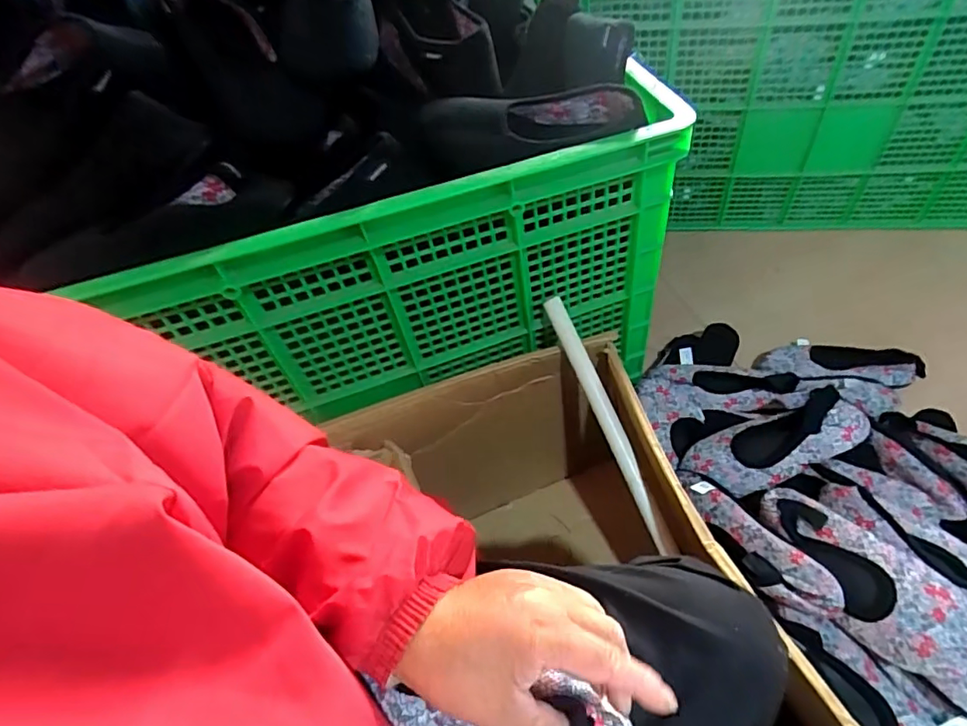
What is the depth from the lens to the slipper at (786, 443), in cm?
77.2
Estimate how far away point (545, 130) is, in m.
0.560
